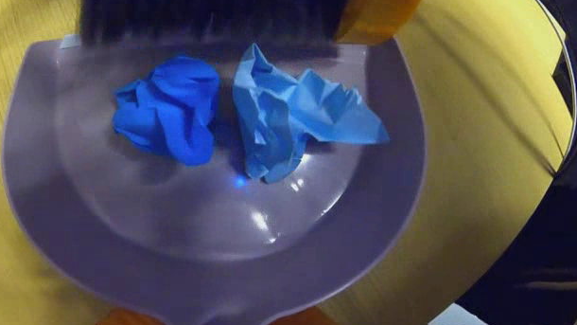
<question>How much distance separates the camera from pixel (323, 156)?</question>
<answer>16.5 cm or so.</answer>
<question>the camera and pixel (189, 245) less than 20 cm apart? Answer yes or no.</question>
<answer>Yes</answer>
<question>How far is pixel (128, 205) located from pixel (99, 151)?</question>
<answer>It's about 3.6 cm.</answer>
